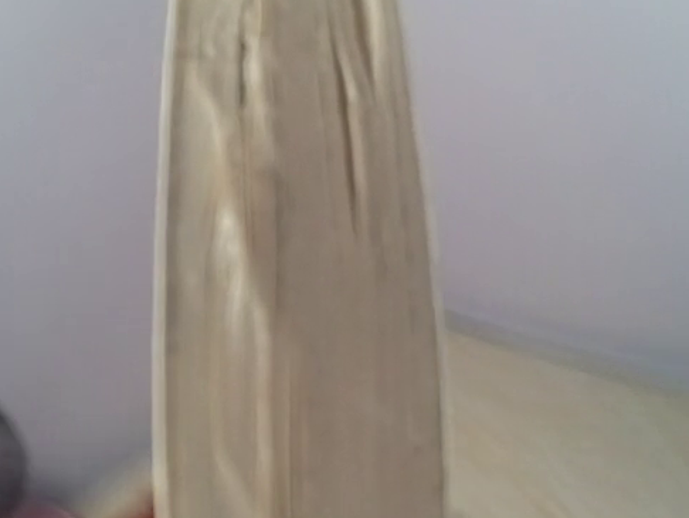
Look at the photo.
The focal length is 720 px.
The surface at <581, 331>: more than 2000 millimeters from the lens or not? No
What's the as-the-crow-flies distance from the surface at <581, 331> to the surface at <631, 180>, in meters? 0.216 meters
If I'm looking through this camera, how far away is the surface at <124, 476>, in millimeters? That's 824 millimeters.
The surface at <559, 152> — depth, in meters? The depth is 0.747 meters.
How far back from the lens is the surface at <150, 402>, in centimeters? 91.0 centimeters.
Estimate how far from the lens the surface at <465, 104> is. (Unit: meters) Looks like 0.819 meters.
